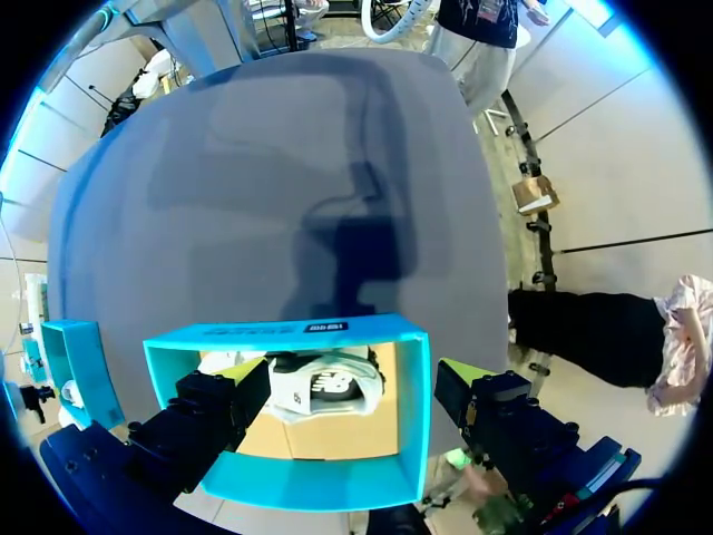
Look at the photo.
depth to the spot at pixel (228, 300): 14.3 in
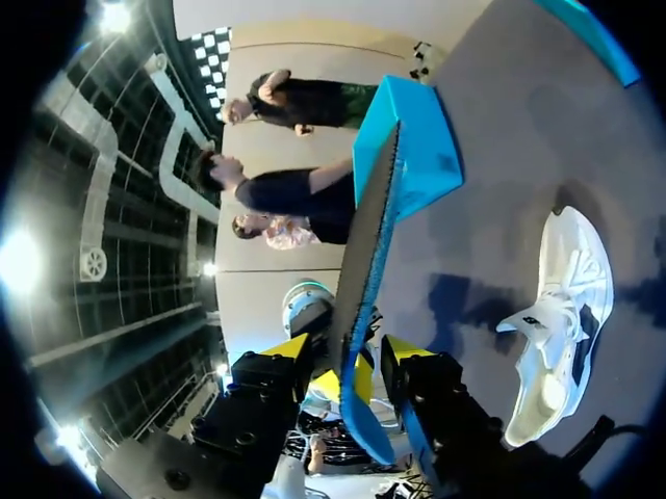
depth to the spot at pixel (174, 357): 142.8 in
